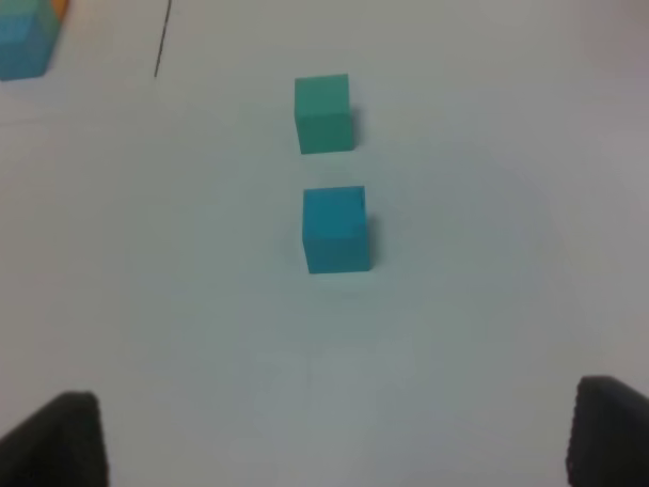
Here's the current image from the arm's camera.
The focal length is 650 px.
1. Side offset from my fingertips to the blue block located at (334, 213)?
2.0 cm right
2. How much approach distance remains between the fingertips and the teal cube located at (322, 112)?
34.1 cm
